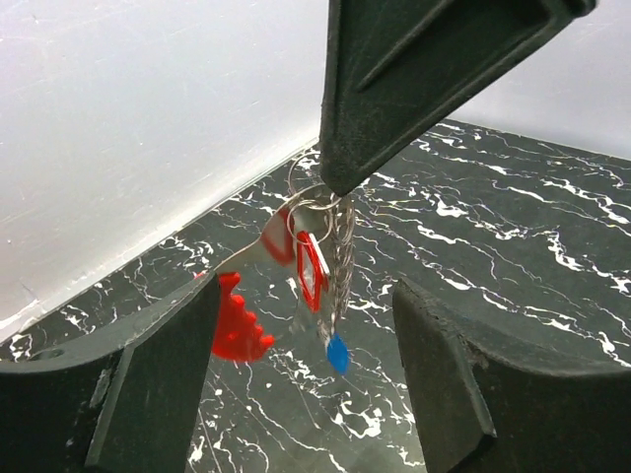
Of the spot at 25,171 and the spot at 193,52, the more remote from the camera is the spot at 193,52.
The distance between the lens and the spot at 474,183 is 0.552 meters.
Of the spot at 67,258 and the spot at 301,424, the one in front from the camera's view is the spot at 301,424.
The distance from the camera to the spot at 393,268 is 0.454 meters.
